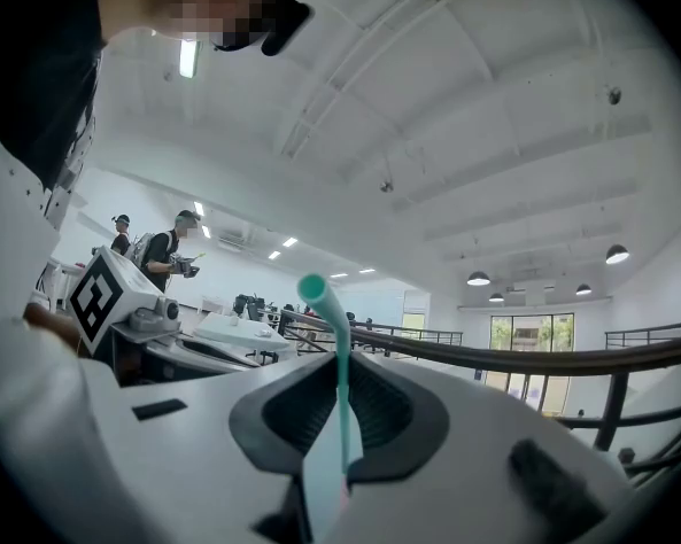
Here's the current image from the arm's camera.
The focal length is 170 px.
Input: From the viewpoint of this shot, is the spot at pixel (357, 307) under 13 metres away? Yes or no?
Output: yes
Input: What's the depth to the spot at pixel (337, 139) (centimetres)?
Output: 242.1 centimetres
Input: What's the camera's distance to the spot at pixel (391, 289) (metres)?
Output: 5.472 metres
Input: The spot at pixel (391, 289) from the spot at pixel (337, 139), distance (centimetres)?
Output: 441.2 centimetres
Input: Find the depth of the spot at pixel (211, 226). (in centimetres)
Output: 470.3 centimetres
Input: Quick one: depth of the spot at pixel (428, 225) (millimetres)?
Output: 4361 millimetres
